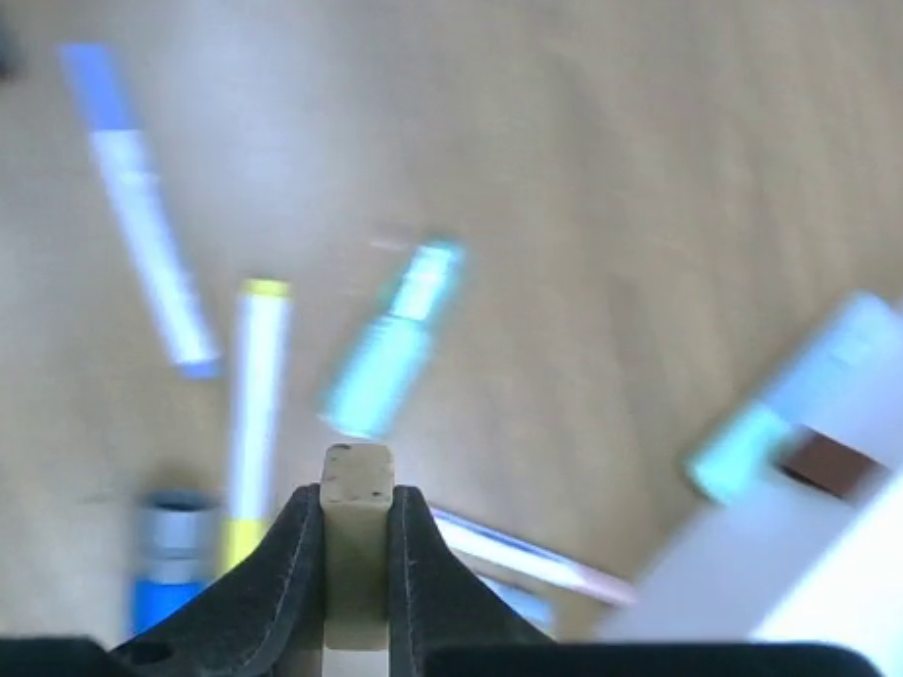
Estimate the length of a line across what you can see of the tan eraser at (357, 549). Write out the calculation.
Physical span ≈ 3.8 cm
Opposite edges: (357, 444), (357, 648)
Apparent span = 648 − 444 = 204 px
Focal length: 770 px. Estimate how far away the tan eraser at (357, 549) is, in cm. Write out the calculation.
Depth = focal length × physical span ÷ apparent span = 770 × 3.8 ÷ 204 = 14.3 cm
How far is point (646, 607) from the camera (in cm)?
34.0
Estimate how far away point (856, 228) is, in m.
0.351
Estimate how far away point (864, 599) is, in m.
0.375
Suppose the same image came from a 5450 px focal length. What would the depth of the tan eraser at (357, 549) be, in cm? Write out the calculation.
Depth = focal length × physical span ÷ apparent span = 5450 × 3.8 ÷ 204 = 101.5 cm
